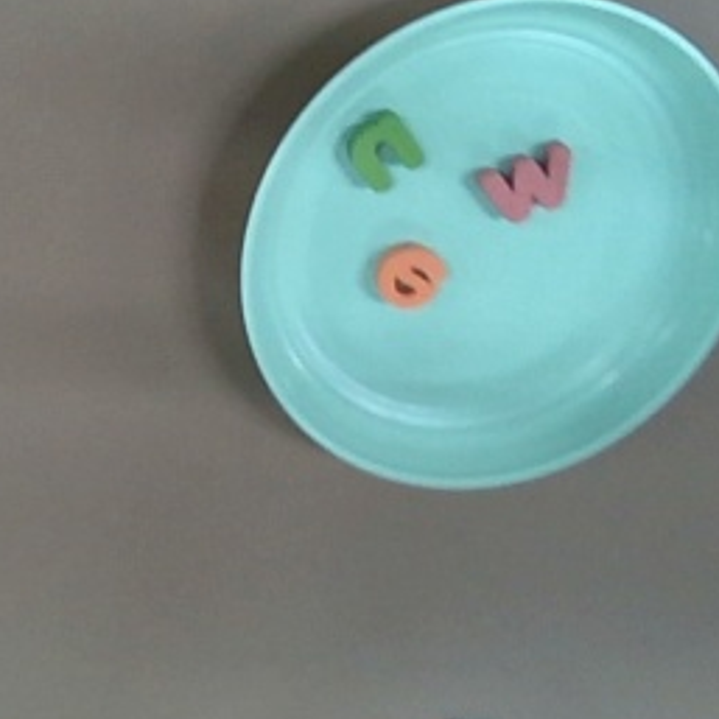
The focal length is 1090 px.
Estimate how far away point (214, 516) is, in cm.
47.5
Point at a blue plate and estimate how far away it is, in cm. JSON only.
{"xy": [574, 317], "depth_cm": 44.5}
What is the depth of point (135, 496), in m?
0.466
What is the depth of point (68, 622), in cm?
49.3
